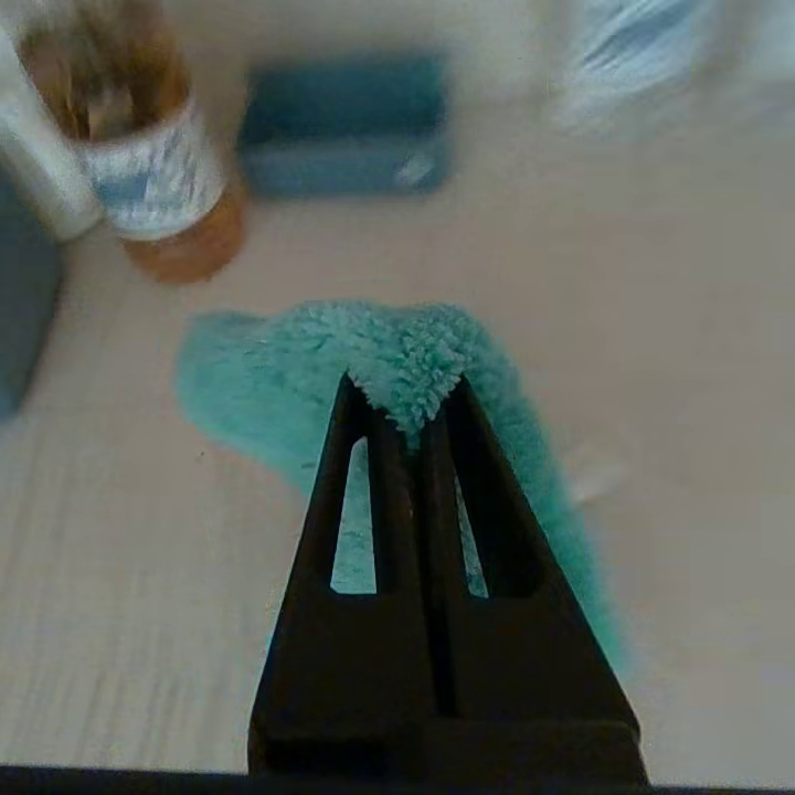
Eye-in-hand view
- Please tell me how long the small teal tray seen at (343,123) is. Answer in a sentence.
- That's around 11.3 cm.
- Teleop here, how wide is the small teal tray seen at (343,123) so I can set the jaws? Tell me briefly.
- 7.6 cm wide.
